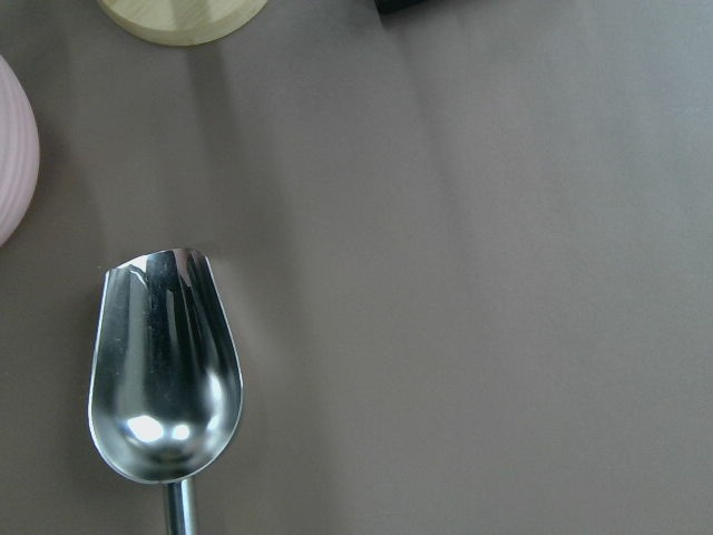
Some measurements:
does pixel (216, 193) exceed 50 centimeters in distance from the camera
Write 1 for yes and 0 for no.
0

How far is pixel (298, 293) from where the picture was taken (centimeters)? Number only.
35.1

Range to pixel (257, 177) (centimeters)? Number only.
35.7

distance from camera to pixel (178, 256) (centimeters)? Number only.
34.5

Along the viewing direction, how far away is pixel (494, 25) (centimeters)? Number only.
35.4

Camera-to-pixel (456, 323) range (centimeters)? Number only.
34.4

Let me know the depth of pixel (119, 487). Measure in centimeters. Number only.
35.0

What distance is there between pixel (456, 323) and pixel (216, 193) (centimeters)? Number only.
18.7

